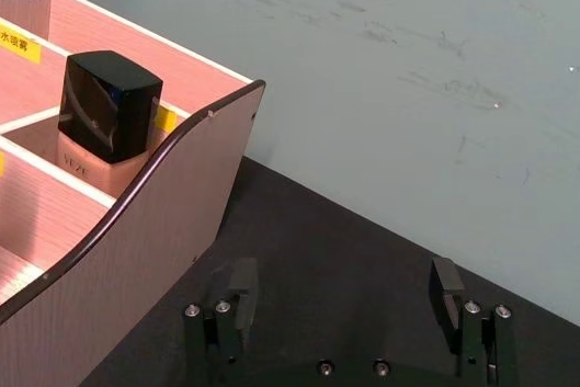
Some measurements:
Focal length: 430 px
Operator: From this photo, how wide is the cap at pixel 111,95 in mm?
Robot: approx. 41 mm
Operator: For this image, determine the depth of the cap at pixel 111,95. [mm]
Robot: approx. 188 mm
